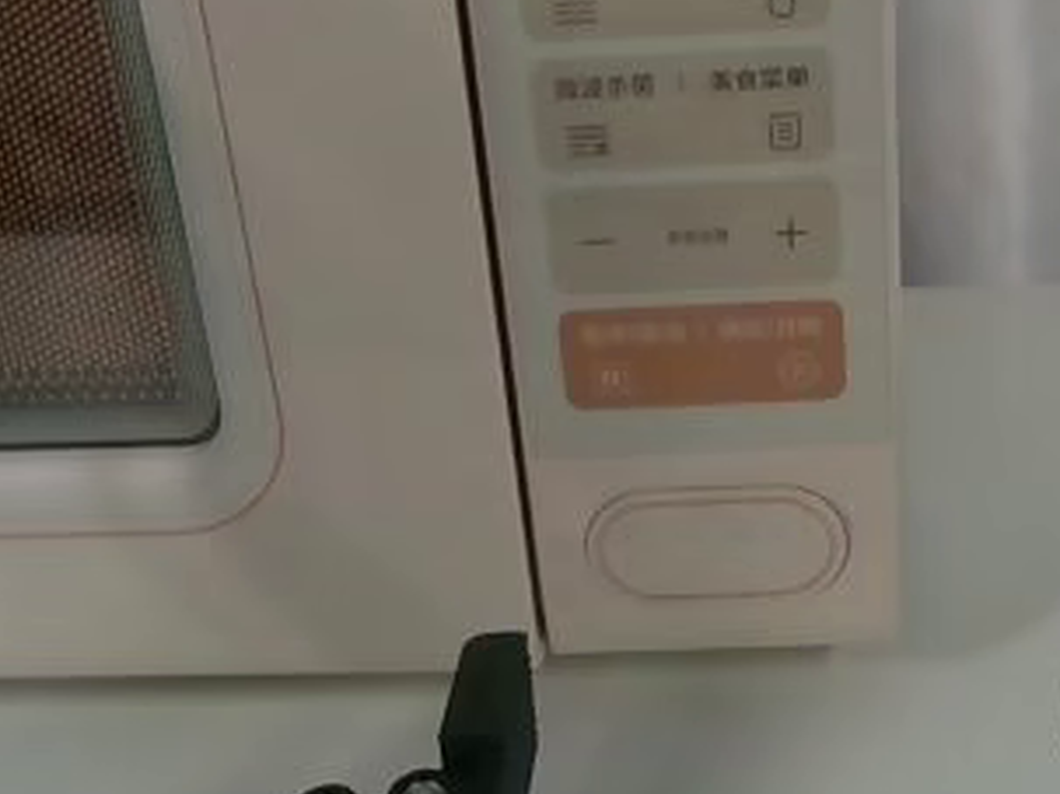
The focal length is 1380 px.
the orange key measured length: 5.8 cm
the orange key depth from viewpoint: 28.7 cm
